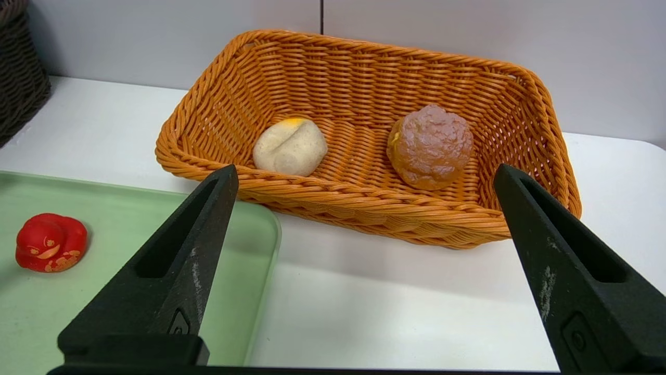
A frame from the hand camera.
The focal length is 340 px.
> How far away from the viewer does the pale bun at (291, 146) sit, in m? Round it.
Approx. 0.29 metres.
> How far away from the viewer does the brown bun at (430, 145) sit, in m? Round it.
Approx. 0.28 metres.
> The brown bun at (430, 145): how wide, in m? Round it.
Approx. 0.07 metres.
